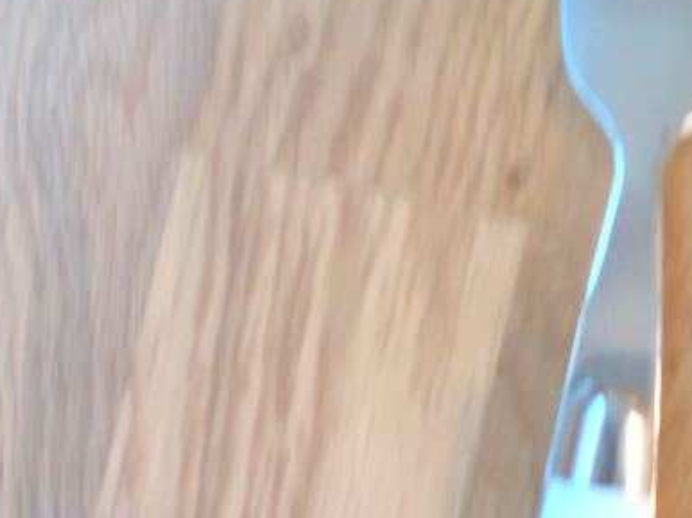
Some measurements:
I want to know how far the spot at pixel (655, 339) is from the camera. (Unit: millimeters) Somewhere near 148 mm.
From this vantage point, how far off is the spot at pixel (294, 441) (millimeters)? The camera is 153 mm from the spot at pixel (294, 441).
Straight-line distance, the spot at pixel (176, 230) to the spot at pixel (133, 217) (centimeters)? That's roughly 0.7 cm.
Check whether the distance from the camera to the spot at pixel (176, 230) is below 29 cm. yep
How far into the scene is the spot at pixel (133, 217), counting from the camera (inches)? Approximately 6.2 in.
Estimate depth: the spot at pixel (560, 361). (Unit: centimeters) Estimated at 15.2 cm.
